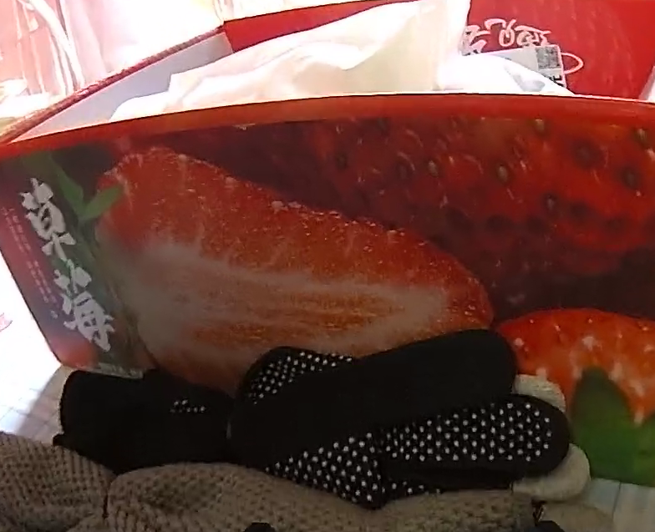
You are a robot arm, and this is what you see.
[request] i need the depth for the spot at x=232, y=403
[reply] about 9.3 inches
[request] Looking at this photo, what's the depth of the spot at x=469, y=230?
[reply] about 6.4 inches
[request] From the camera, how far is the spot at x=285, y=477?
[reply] about 7.6 inches
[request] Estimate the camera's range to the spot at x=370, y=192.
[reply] about 6.7 inches
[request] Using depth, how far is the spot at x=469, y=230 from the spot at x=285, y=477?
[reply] about 3.9 inches
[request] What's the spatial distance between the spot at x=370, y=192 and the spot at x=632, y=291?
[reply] about 2.9 inches
